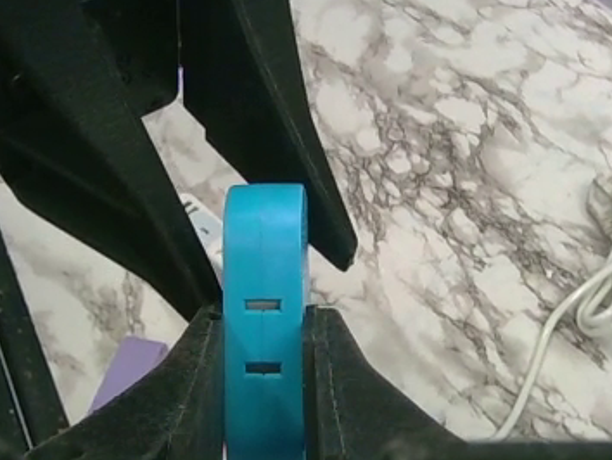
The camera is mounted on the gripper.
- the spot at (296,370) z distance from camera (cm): 13.4
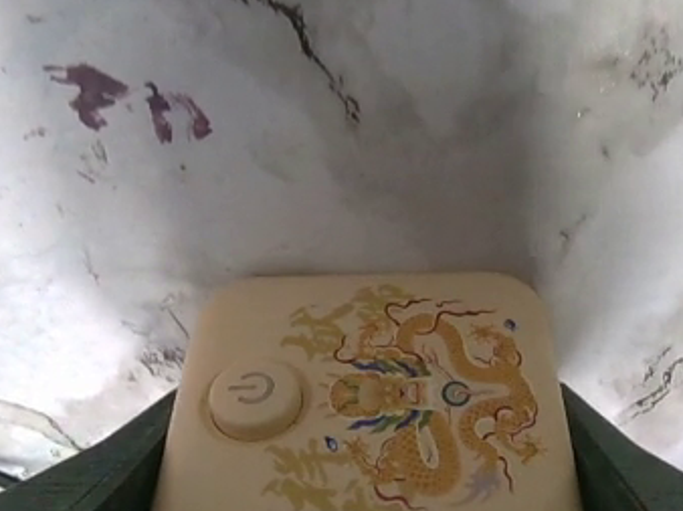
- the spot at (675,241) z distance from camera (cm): 12.6
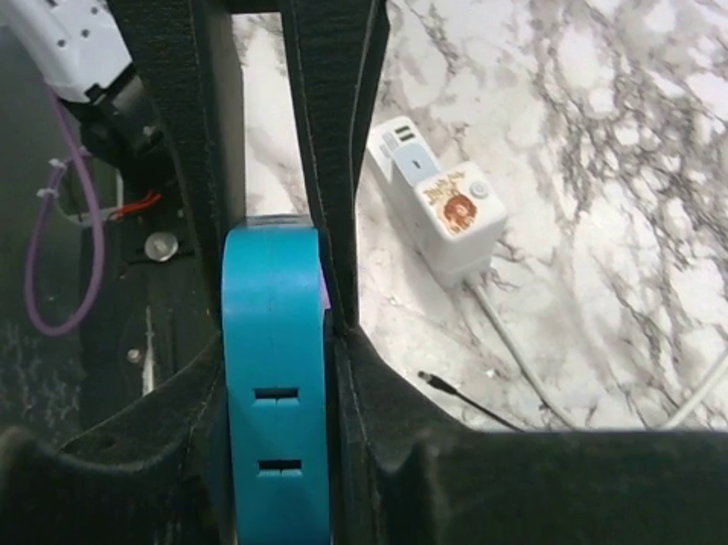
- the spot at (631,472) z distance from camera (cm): 3.3
